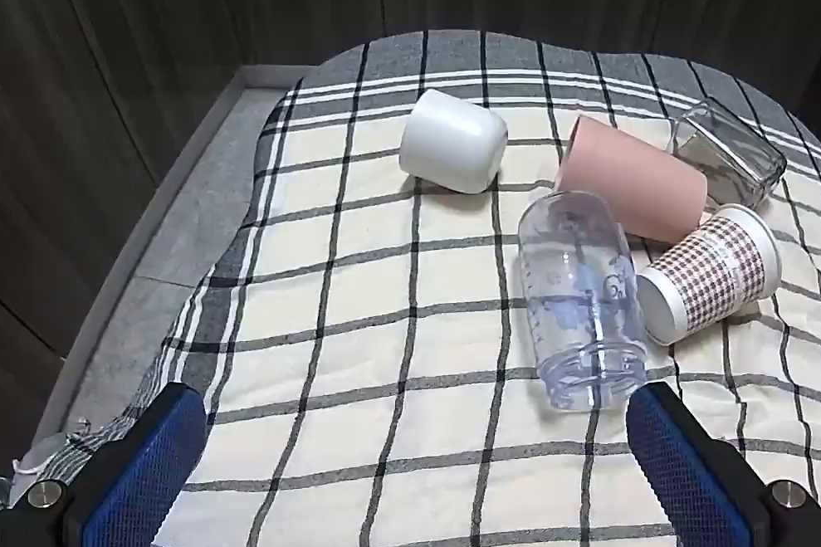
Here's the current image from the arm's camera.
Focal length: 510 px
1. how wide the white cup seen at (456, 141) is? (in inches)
2.8 inches
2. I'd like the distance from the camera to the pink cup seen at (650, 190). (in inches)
12.6 inches
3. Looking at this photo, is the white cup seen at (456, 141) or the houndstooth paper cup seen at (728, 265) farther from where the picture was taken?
The white cup
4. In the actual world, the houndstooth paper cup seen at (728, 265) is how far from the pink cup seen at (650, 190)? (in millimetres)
75 millimetres
